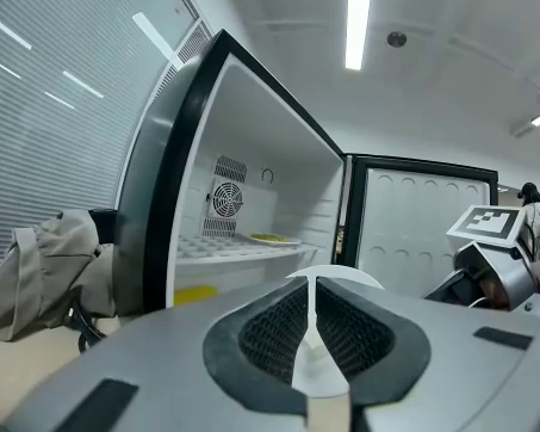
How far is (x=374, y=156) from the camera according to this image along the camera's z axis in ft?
1.26

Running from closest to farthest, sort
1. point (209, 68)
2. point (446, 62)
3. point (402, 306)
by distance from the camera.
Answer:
point (402, 306)
point (209, 68)
point (446, 62)

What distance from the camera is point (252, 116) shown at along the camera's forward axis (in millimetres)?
281

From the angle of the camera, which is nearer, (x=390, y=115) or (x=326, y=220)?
(x=326, y=220)

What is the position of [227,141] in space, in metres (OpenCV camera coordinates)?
(-0.105, -0.170, 0.401)

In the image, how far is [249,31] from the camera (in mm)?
1580

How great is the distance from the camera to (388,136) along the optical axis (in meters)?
2.26

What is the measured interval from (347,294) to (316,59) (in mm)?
3267

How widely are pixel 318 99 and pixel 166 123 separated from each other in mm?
3321

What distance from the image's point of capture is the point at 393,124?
2.21 metres

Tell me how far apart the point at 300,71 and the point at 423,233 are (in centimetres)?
328.9

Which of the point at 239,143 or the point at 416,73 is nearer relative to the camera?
the point at 239,143

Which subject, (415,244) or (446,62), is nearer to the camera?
(415,244)

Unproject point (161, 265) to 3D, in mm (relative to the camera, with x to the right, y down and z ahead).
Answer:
(-98, 46, 158)

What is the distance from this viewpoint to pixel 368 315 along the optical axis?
0.209 feet

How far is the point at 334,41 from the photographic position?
1.69m

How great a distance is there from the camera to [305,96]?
2768 millimetres

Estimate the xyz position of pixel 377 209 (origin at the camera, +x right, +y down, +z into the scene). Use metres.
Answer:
(0.258, -0.010, 0.388)

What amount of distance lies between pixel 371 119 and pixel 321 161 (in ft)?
9.18

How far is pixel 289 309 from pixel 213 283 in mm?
398

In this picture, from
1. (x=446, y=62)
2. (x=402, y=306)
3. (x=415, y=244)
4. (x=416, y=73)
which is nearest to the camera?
(x=402, y=306)

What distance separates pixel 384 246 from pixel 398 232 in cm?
5.0

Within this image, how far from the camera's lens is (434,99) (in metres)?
1.89
